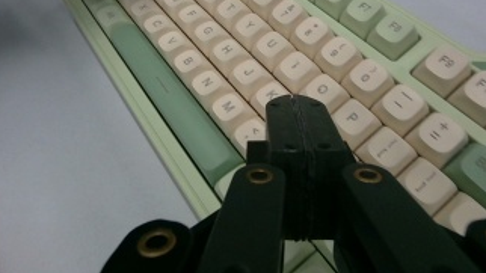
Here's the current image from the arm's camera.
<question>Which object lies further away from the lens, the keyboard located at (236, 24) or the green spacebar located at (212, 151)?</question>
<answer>keyboard</answer>
